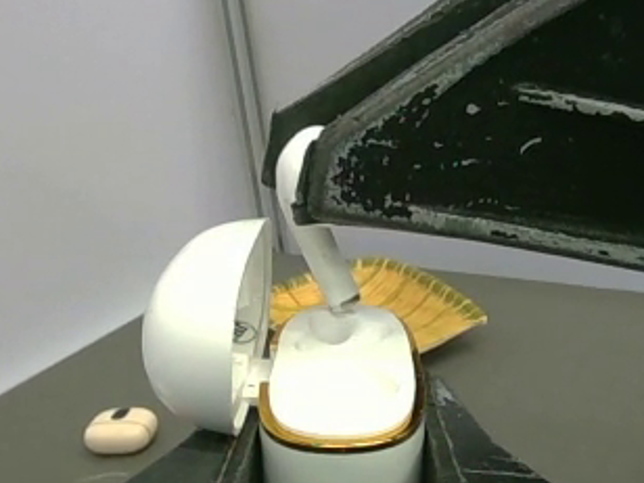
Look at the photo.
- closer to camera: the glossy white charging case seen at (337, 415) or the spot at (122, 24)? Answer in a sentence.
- I'd say the glossy white charging case seen at (337, 415).
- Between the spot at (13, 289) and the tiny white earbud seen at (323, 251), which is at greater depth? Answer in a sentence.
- The spot at (13, 289) is deeper.
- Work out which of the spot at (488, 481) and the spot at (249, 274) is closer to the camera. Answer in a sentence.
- It looks like the spot at (488, 481) is nearer.
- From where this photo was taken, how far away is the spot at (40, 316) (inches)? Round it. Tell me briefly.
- Depth: 33 inches.
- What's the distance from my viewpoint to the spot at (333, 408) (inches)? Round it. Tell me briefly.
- Roughly 4 inches.
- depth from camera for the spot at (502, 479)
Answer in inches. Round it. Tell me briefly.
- Depth: 4 inches.
